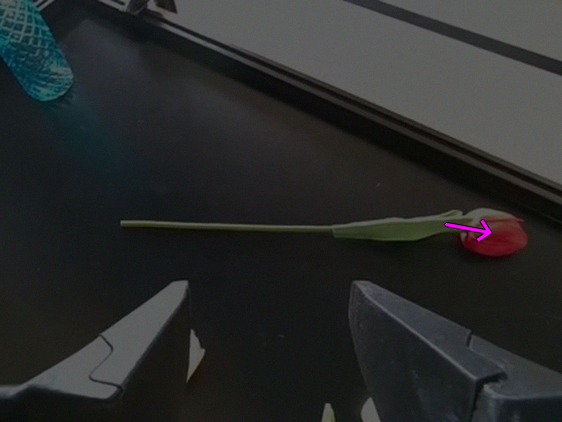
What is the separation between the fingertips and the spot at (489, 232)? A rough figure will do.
The fingertips are 29 centimeters from the spot at (489, 232).

